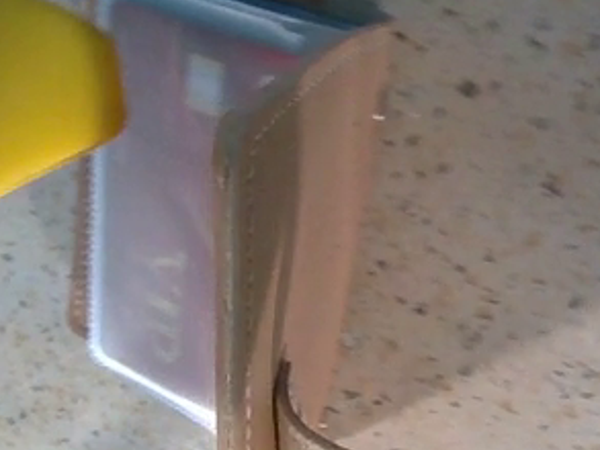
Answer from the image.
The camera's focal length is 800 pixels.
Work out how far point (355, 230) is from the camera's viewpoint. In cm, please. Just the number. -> 16.9
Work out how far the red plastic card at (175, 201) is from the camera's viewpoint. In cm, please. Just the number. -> 18.3
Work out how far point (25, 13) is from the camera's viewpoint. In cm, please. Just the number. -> 9.7
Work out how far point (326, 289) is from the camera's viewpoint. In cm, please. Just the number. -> 16.2
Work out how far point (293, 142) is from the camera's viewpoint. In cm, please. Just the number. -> 12.6
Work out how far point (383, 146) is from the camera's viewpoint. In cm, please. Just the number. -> 16.4
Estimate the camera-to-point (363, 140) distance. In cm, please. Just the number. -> 16.1
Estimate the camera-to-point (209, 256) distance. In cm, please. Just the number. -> 18.0
